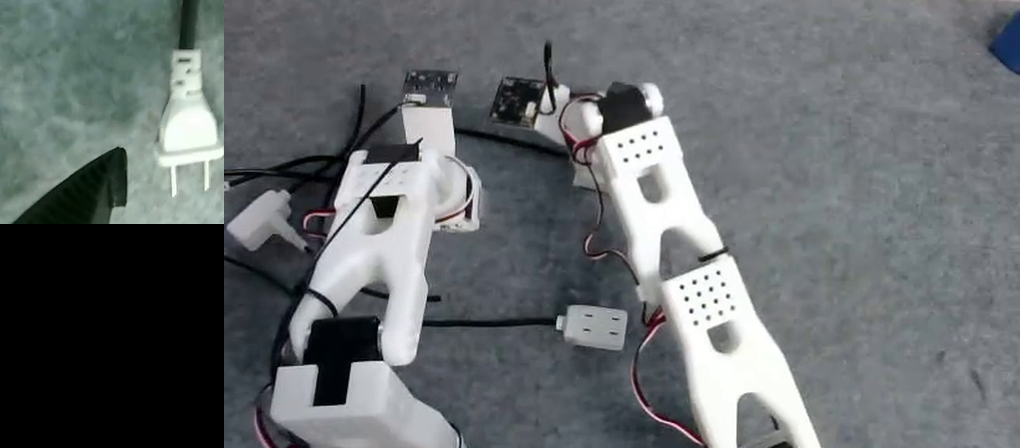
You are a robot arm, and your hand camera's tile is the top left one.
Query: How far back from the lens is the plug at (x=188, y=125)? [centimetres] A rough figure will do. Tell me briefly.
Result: Roughly 13 centimetres.
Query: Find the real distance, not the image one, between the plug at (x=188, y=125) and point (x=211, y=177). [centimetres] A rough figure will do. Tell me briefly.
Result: roughly 3 centimetres
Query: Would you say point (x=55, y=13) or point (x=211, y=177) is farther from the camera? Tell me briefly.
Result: Point (x=211, y=177), by depth.
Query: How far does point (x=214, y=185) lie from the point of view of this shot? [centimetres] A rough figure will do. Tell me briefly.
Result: About 15 centimetres from the camera.
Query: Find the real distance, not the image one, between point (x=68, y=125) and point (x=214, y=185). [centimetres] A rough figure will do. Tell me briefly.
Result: Close to 6 centimetres.
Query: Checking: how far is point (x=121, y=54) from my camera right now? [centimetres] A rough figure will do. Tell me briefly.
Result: It's about 13 centimetres away.
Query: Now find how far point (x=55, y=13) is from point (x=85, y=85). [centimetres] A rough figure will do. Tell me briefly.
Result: The distance is about 3 centimetres.
